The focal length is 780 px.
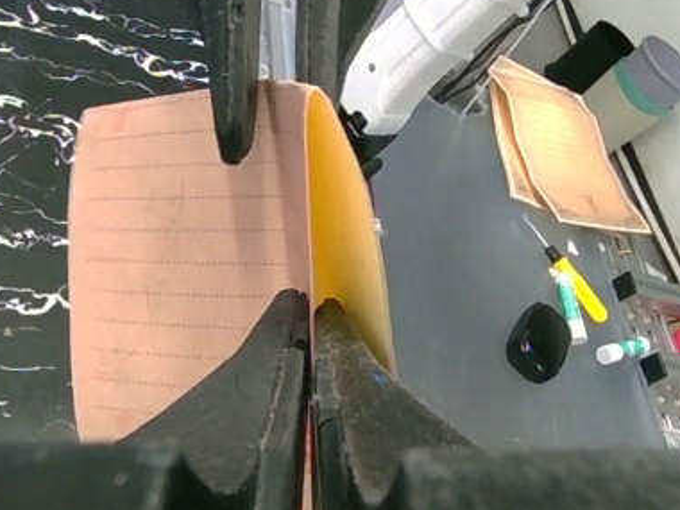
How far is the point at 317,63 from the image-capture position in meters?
0.147

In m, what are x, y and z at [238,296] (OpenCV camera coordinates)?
(-0.021, 0.008, 0.163)

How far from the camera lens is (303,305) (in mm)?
136

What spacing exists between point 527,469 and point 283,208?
0.123m

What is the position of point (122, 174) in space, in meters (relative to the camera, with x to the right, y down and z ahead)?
(-0.050, -0.018, 0.175)

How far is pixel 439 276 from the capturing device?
2.558 ft

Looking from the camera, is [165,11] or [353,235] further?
[165,11]

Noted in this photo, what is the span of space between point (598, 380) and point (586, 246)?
0.193 m

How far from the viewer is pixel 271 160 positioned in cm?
15.6

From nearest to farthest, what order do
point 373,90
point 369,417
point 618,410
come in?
1. point 369,417
2. point 373,90
3. point 618,410

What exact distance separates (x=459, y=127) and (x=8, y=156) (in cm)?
54.8

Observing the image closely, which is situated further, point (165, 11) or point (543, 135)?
point (543, 135)

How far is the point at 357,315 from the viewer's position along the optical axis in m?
0.137

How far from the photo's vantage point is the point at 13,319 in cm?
51.5

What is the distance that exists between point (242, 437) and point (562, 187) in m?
0.951

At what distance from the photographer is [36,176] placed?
0.581m

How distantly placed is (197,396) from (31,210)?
1.697 ft

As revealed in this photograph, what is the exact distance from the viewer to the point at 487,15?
0.522 m

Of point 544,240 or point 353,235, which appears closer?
point 353,235

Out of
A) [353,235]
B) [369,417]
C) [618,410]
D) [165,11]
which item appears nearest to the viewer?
[369,417]

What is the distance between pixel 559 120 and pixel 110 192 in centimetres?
95.7

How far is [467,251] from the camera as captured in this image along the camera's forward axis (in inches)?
32.52

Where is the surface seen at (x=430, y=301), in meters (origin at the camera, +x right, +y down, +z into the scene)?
(0.086, 0.044, 0.751)
